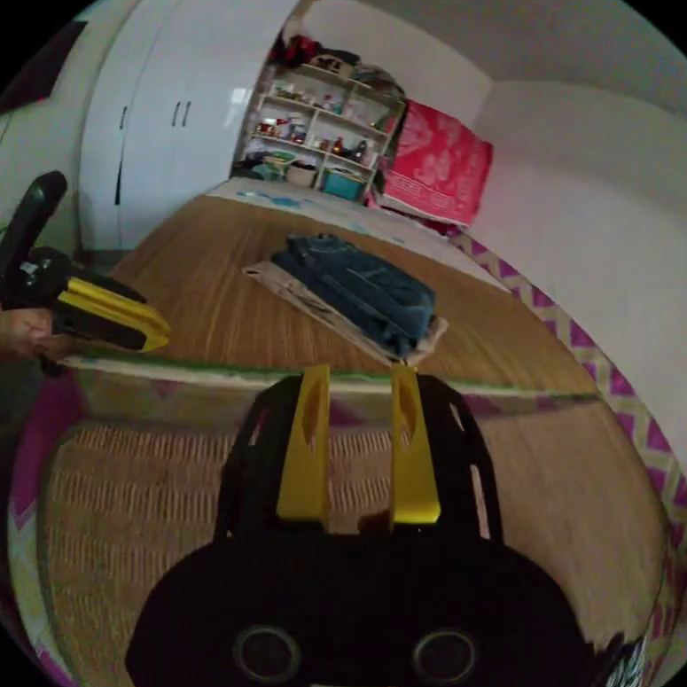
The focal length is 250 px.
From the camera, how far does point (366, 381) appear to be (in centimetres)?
43.0

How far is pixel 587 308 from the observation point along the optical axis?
3.648ft

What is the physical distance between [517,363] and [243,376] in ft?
2.686

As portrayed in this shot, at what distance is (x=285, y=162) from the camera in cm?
190.2

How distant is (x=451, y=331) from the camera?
2.291 ft

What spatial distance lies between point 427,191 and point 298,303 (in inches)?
79.64

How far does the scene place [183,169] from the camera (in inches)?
54.03

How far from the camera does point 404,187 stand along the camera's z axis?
6.174 feet

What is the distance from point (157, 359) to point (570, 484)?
0.871 meters

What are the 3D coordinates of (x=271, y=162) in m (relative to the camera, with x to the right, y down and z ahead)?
(-0.634, -1.547, 1.837)

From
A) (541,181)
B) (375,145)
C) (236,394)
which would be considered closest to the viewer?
(236,394)

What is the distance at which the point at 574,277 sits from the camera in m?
1.186

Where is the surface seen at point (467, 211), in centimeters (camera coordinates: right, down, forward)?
(110.6, -123.9, 199.3)

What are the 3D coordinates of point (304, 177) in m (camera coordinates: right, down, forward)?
(-0.366, -1.467, 1.991)

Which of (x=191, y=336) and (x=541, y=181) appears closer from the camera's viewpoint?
(x=191, y=336)

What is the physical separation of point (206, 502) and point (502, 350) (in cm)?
88.1

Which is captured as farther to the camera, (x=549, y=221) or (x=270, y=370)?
(x=549, y=221)

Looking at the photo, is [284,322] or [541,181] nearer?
[284,322]

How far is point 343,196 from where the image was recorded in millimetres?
2165

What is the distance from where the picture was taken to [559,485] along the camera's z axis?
0.378m

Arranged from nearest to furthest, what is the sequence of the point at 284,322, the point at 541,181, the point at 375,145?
the point at 284,322
the point at 541,181
the point at 375,145

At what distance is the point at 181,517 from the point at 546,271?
6.893 feet

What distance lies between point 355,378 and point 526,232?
1.962m
